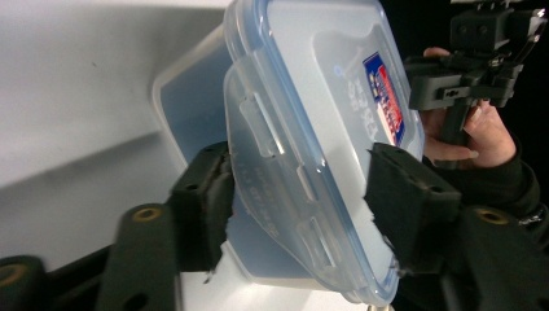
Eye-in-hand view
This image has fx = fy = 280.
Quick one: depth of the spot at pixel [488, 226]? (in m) 0.062 meters
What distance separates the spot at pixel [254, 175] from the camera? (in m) 0.091 meters
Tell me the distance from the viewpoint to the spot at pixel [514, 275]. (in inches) 2.0 inches
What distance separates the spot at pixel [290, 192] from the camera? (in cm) 8.7 centimeters
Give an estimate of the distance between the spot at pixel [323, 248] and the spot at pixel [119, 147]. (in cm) 8.3 centimeters
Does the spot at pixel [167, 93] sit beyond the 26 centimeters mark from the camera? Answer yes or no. No
